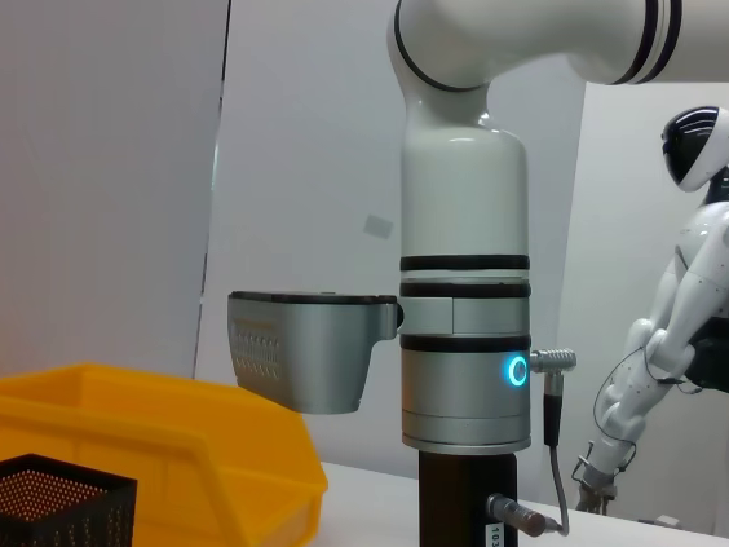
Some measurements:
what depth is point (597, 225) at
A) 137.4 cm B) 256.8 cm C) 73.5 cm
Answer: B)
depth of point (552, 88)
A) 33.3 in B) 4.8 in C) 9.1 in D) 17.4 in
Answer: A)
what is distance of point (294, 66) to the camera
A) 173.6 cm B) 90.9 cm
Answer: B)
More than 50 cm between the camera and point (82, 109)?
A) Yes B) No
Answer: A)
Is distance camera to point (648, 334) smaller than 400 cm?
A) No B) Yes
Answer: B)
